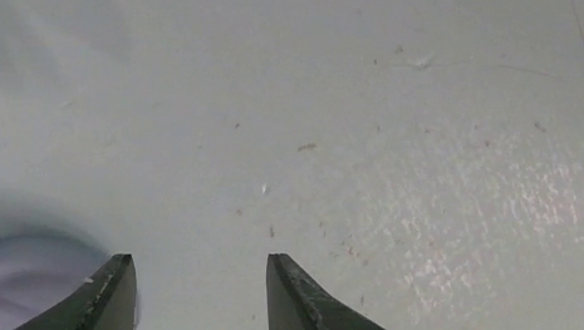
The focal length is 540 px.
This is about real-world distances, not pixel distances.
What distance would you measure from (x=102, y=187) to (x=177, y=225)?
33 millimetres

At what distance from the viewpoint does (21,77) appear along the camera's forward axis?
15.9 centimetres

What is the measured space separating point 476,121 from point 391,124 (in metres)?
0.040

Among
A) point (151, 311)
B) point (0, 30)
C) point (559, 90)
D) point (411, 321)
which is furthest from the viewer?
point (411, 321)

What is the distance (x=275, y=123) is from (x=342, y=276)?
0.081 metres

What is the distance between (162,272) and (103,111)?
69 mm

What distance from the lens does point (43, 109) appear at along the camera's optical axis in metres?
0.165

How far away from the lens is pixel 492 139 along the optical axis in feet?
0.801

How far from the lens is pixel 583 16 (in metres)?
0.238

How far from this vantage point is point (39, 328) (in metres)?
0.086

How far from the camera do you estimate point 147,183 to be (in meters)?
0.189

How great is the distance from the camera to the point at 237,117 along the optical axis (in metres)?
0.194

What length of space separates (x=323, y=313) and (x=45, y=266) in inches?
4.95

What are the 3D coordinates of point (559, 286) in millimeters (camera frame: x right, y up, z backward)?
(137, -64, -302)

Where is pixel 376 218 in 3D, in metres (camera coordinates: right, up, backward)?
(0.034, -0.023, -0.236)

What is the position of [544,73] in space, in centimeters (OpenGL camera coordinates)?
(10.1, 3.7, -24.1)

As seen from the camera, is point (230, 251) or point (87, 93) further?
point (230, 251)

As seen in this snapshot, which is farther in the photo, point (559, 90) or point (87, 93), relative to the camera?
point (559, 90)

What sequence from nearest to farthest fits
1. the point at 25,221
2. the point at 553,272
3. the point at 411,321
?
the point at 25,221
the point at 411,321
the point at 553,272

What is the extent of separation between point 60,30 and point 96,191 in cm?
5.5

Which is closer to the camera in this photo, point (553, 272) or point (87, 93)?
point (87, 93)

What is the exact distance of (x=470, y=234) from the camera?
261 mm

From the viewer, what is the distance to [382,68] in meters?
0.210
